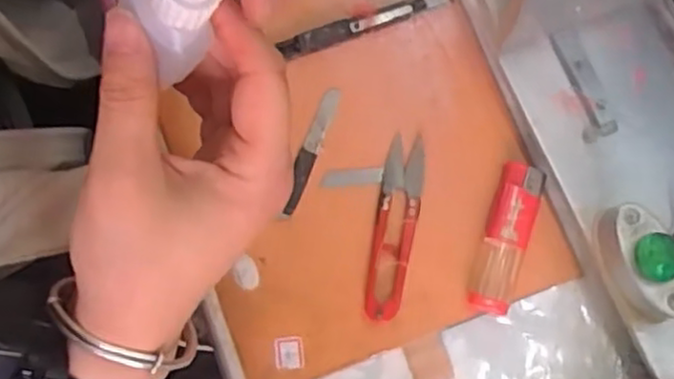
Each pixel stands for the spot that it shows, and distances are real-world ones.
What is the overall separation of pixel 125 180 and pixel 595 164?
0.825 feet

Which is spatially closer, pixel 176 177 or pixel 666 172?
pixel 176 177

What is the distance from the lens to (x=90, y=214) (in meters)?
0.250

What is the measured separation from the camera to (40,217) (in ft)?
1.104

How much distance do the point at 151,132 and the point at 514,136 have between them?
216 mm

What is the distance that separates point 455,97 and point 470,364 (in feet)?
0.481

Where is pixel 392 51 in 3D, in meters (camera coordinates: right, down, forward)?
(0.032, -0.080, 0.414)

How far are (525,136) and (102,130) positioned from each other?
0.235m

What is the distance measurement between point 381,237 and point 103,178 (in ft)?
0.571

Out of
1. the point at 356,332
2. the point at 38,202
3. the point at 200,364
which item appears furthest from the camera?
the point at 200,364

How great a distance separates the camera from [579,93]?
387 millimetres

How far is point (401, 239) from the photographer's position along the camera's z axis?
38.3 cm

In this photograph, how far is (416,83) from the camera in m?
0.408

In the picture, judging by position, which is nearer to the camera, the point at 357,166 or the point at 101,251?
the point at 101,251

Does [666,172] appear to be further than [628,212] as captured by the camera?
Yes

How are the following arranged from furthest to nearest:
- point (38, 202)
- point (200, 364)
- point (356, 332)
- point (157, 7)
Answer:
point (200, 364) → point (356, 332) → point (38, 202) → point (157, 7)

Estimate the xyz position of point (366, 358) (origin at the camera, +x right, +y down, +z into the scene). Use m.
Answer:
(0.015, 0.088, 0.374)

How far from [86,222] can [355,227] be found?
167 millimetres

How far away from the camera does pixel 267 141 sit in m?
0.258

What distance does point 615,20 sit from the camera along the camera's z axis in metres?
0.397

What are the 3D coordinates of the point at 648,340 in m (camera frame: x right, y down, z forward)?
(0.158, 0.076, 0.360)

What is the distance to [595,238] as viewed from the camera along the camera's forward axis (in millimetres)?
367

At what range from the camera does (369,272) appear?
1.245 ft
